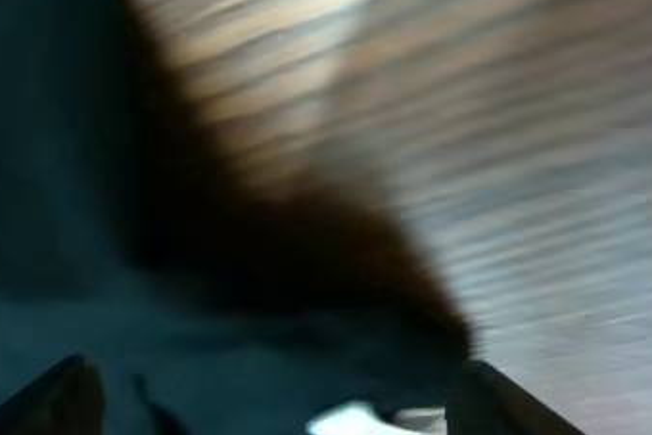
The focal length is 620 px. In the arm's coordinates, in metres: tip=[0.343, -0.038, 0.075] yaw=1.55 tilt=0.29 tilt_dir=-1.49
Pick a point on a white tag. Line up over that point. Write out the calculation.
White tag: at (359, 426)
Spot straight below the gripper: (363, 164)
Offset right in the picture ≈ 0.006 m
Offset up in the picture ≈ -0.092 m
Picture right, in the arm's axes = (cos(yaw), sin(yaw)) = (cos(1.55), sin(1.55)) = (0.021, 1.000)
Picture up, in the arm's axes = (-sin(yaw), cos(yaw)) = (-1.000, 0.021)
Move = offset right * picture right + offset up * picture up = 0.006 * (0.021, 1.000) + (-0.092) * (-1.000, 0.021) = (0.092, 0.004) m
Goal = tip + move = (0.343, -0.038) + (0.092, 0.004) = (0.435, -0.034) m
Distance to move = sqrt(0.092^2 + 0.004^2) = 0.092 m
Lined up to begin with (within 0.02 m)? 0.092 >= 0.02, so no
